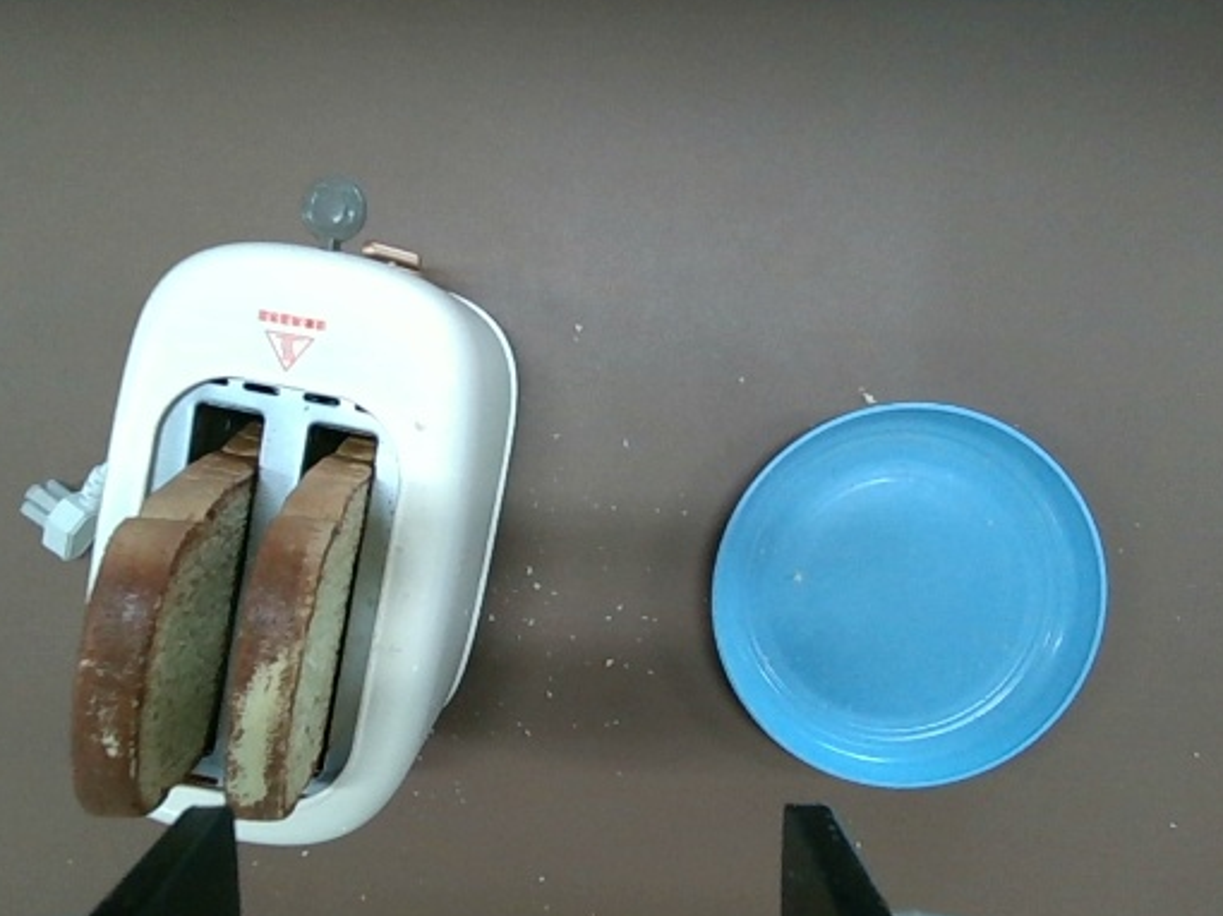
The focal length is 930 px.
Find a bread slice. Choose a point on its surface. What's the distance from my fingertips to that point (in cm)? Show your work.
Where the fingertips would meet: at (513, 824), depth: about 16.4 cm
Bread slice: at (166, 583), depth: about 26.4 cm
Forward = object depth - fingertip depth = 26.4 - 16.4 = 10.0 cm
Right of the fingertips: about -10.5 cm
Down from the fingertips: about -3.1 cm
Total distance = sqrt(forward^2 + right^2 + down^2) = sqrt(10.0^2 + (-10.5)^2 + (-3.1)^2) = 14.8 cm
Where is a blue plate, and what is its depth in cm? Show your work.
Location: (912, 571)
Edges: (713, 594), (1106, 594)
Size in the image = 1106 - 713 = 393 px
True size: about 19.7 cm
Distance = focal length * true size / size in the image = 930 * 19.7 / 393 = 46.6 cm
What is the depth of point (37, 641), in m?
0.50
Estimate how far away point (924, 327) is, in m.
0.48
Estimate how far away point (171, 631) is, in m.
0.28
